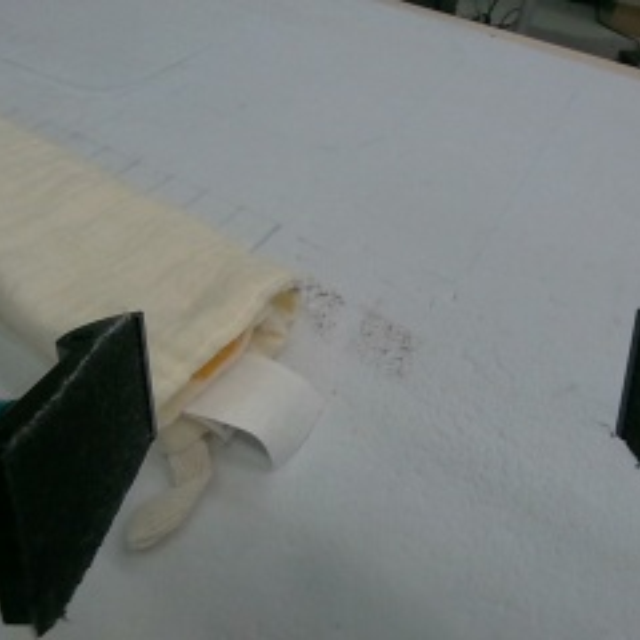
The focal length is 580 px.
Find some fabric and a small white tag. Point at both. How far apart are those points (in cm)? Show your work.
Fabric: pixel (65, 252), depth ≈ 19.0 cm
Small white tag: pixel (260, 401), depth ≈ 17.2 cm
Offset across the image ≈ 8.1 cm
Depth offset = 19.0 − 17.2 = 1.8 cm
Total distance = √(offset across the image² + depth offset²) = √(8.1² + 1.8²) = 8.3 cm
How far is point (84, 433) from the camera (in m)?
0.077
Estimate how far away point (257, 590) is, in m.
0.145
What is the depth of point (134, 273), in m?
0.186
